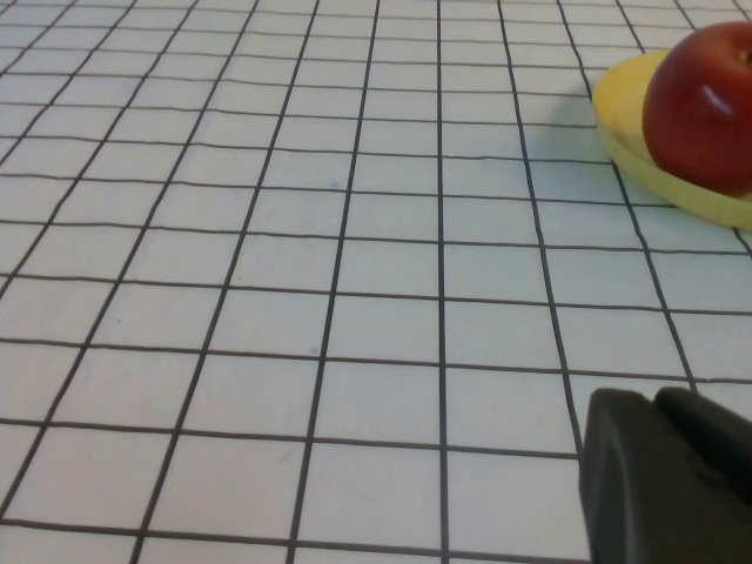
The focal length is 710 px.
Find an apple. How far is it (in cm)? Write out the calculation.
Position in the image: (698, 99)
Edges: (697, 31), (697, 183)
Size in pixels = 183 − 31 = 152 px
Real size ≈ 7.1 cm
Depth = focal length × real size / size in pixels = 710 × 7.1 / 152 = 33.2 cm
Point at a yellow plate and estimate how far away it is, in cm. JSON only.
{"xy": [619, 93], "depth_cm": 43.2}
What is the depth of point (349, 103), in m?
0.446
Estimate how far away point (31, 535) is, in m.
0.235
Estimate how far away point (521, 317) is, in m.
0.305
